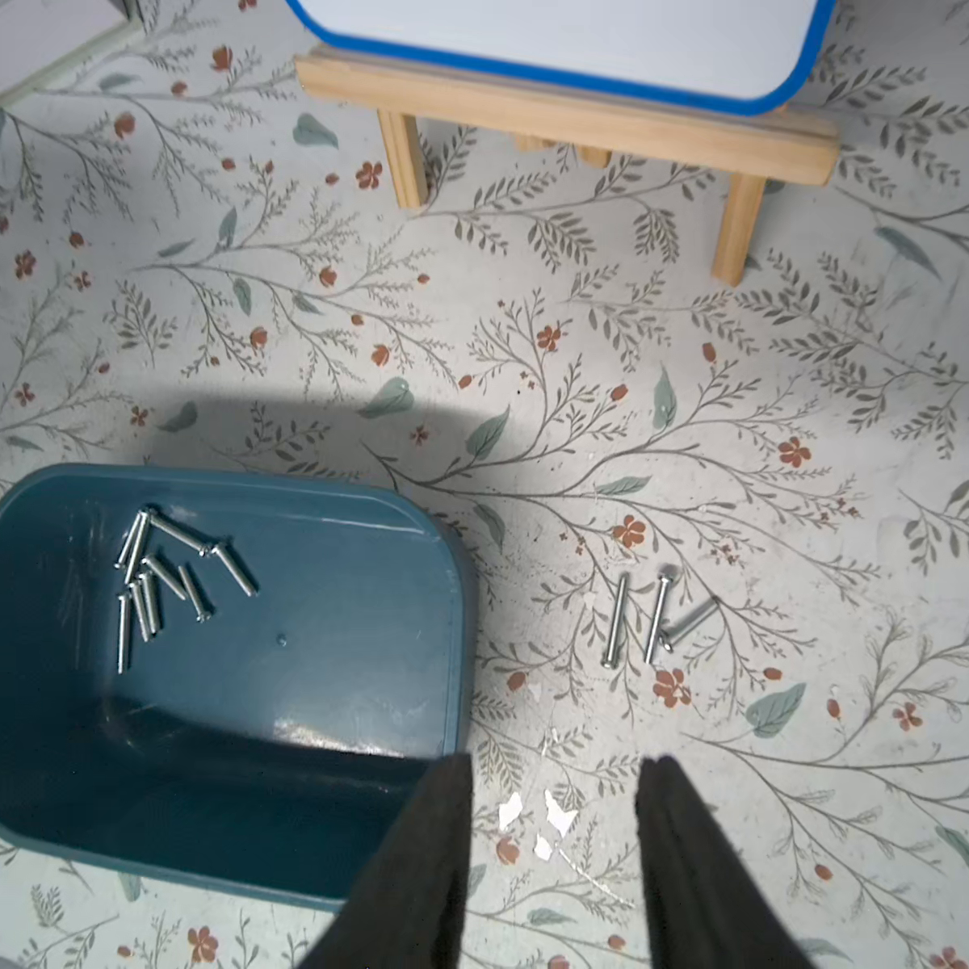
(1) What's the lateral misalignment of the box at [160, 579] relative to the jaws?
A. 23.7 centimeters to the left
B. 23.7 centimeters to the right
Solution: A
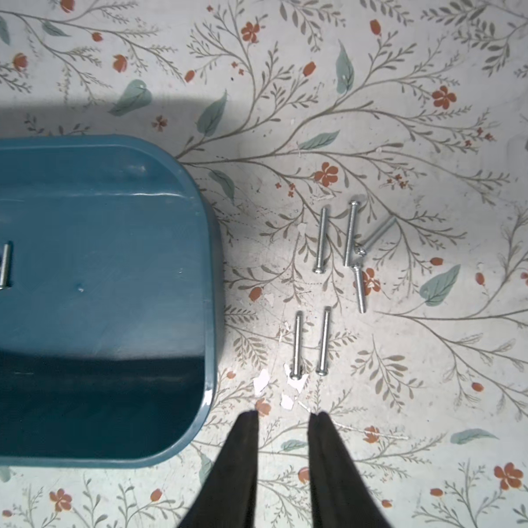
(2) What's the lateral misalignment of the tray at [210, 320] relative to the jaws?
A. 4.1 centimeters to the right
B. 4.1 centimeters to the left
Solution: B
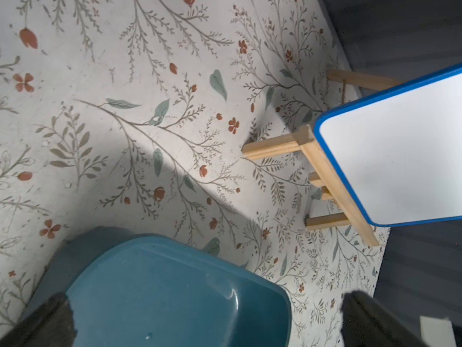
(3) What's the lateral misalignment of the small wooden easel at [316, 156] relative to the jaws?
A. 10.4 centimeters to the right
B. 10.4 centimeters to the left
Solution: A
